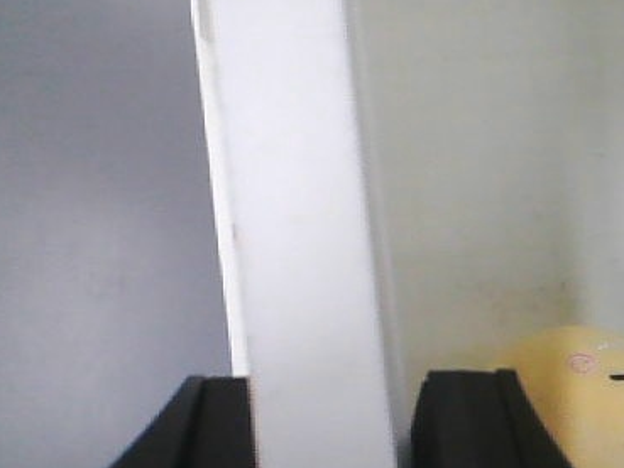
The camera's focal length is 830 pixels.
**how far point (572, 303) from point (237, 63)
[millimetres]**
263 millimetres.

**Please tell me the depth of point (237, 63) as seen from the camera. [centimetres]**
7.9 centimetres.

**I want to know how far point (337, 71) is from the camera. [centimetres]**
7.9 centimetres.

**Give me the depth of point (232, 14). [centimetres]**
7.9 centimetres.

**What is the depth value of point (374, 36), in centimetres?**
30.8 centimetres.

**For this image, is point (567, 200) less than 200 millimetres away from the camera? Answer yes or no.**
No.

